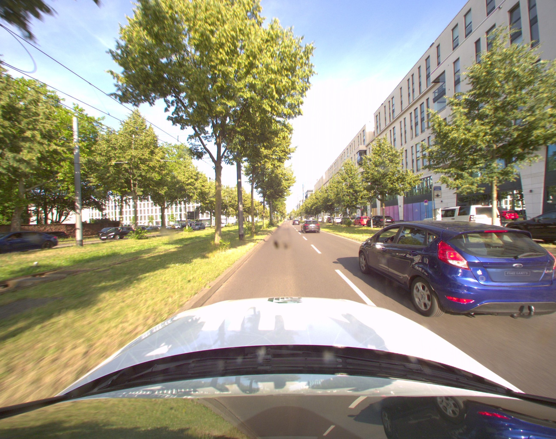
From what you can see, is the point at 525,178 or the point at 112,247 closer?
the point at 112,247

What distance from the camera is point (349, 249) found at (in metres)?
10.0

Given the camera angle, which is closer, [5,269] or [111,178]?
[5,269]

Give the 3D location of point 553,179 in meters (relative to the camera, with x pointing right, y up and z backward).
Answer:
(22.29, 3.16, -17.10)

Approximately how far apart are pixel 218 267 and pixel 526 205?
27517 mm

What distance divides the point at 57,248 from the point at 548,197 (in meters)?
38.7

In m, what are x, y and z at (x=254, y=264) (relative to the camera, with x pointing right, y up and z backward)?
(-0.93, -1.56, -7.07)

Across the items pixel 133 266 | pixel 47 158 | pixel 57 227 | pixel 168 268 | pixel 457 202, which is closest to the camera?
pixel 168 268

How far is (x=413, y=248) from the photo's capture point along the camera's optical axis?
3.57 metres

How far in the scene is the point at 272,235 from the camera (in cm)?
1969

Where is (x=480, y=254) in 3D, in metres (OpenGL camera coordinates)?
(2.37, -0.43, -2.49)

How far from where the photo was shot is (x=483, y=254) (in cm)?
248

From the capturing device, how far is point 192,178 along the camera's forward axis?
30.2m

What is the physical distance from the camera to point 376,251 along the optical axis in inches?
191

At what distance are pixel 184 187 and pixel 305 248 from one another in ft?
79.4

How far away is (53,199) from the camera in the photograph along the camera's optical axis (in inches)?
1402

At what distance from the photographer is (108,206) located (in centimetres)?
3989

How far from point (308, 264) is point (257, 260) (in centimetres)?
201

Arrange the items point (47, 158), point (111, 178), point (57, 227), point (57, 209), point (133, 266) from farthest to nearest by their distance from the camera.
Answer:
1. point (57, 209)
2. point (57, 227)
3. point (111, 178)
4. point (47, 158)
5. point (133, 266)

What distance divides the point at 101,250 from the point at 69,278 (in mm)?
7525

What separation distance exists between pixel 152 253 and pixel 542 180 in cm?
2982

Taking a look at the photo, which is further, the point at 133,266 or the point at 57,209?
the point at 57,209

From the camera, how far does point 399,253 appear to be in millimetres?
3841
